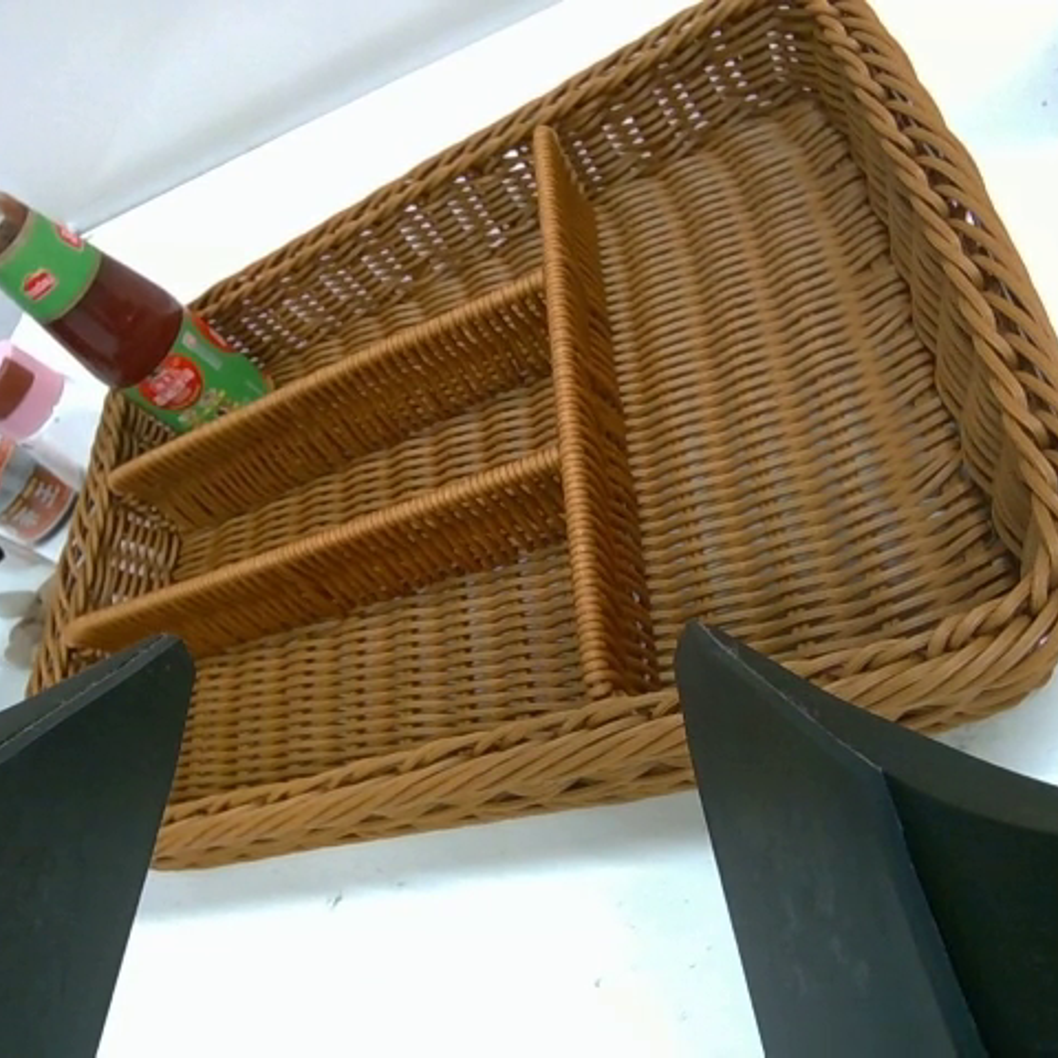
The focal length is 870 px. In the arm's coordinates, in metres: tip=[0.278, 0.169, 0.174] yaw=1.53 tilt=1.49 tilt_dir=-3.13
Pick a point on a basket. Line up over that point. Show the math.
Basket: pixel (693, 342)
Going straight down, the gripper lands at: (717, 838)
Error right in the image ~ 0.027 m (measured parallel to the ground, though from here the point appears left of the landing spot)
Error up in the image ~ 0.182 m
Image right, in the arm's axes = (cos(yaw), sin(yaw)) = (cos(1.53), sin(1.53)) = (0.041, 0.999)
Image up, in the arm's axes = (-sin(yaw), cos(yaw)) = (-0.999, 0.041)
Move = error right * image right + error up * image up = 0.027 * (0.041, 0.999) + 0.182 * (-0.999, 0.041) = (-0.181, 0.034) m
Target = tip + move = (0.278, 0.169) + (-0.181, 0.034) = (0.097, 0.203) m
Length of the move = sqrt((-0.181)**2 + 0.034**2) = 0.184 m
Lined up before moving (within 0.02 m)? 0.184 >= 0.02, so no
